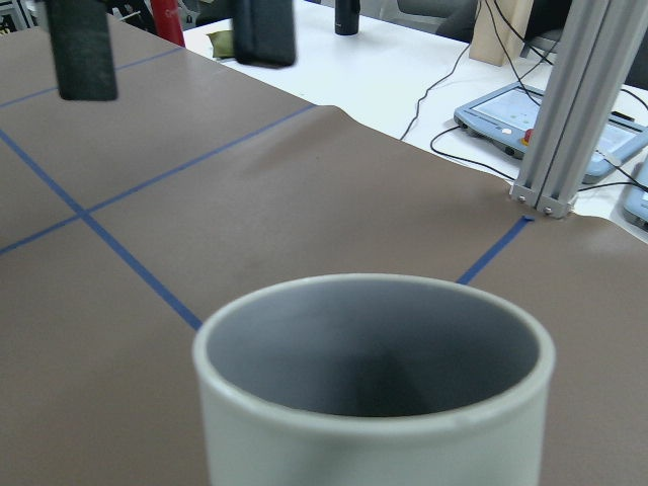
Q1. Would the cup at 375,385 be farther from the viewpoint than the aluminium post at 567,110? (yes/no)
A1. no

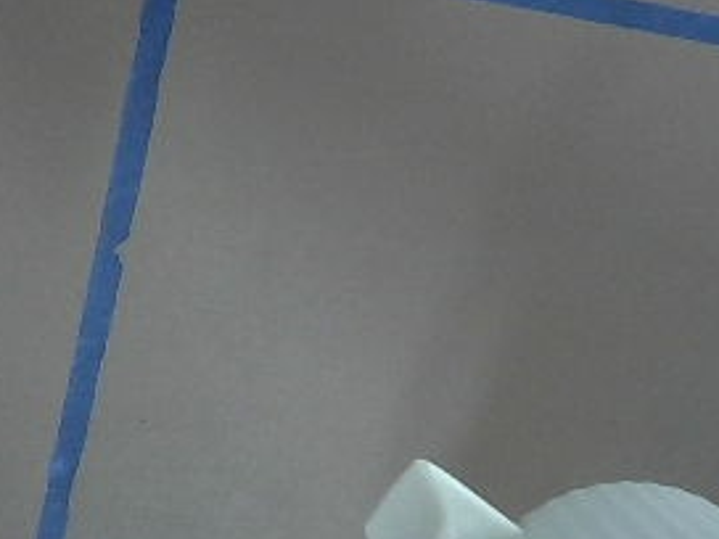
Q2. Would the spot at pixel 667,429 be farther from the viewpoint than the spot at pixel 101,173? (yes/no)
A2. yes

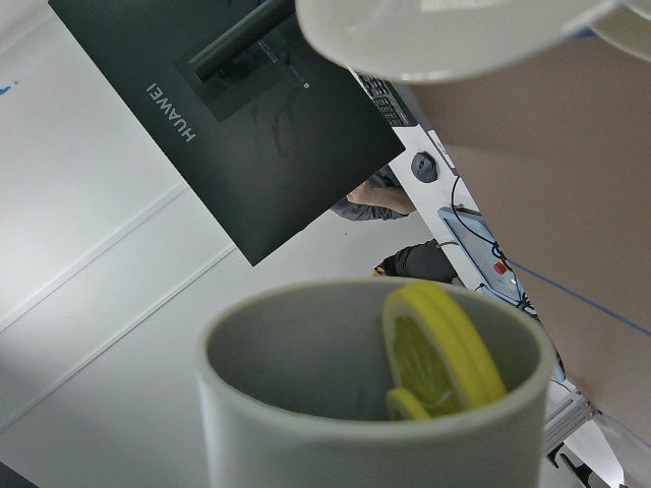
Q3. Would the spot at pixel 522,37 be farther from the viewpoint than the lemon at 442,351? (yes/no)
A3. no

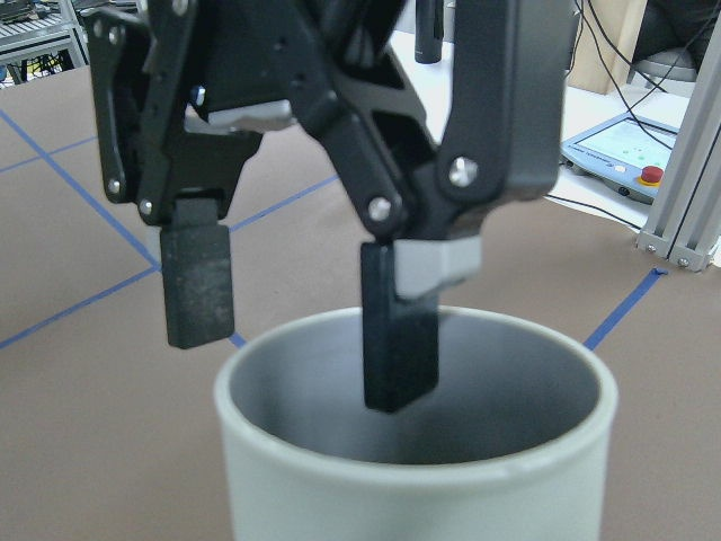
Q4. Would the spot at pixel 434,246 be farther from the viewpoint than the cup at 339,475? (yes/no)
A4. yes

